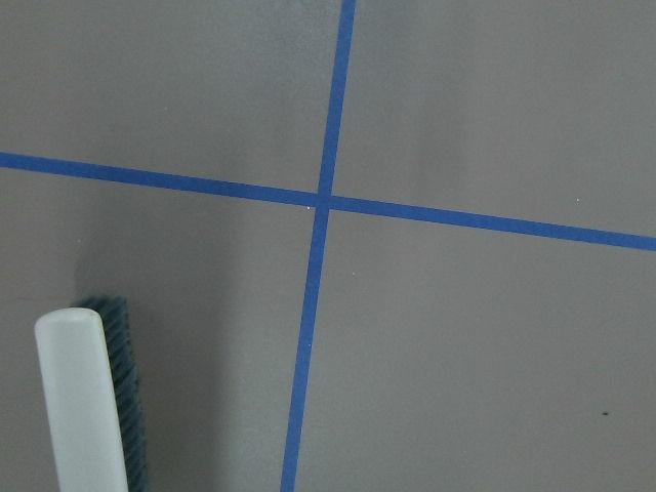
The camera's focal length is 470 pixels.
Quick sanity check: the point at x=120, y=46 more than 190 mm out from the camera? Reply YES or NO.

YES

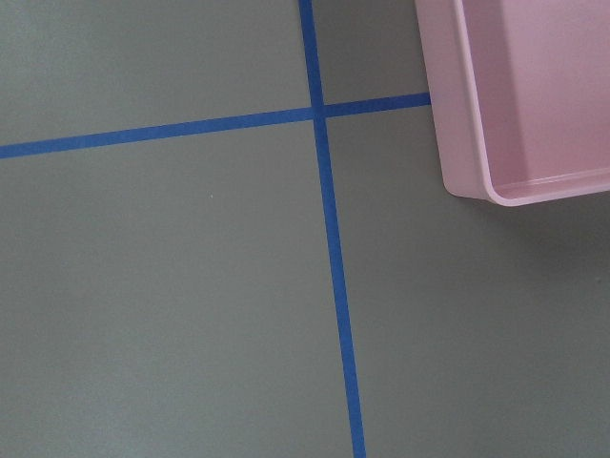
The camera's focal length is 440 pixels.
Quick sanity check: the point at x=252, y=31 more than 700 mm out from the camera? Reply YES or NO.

NO

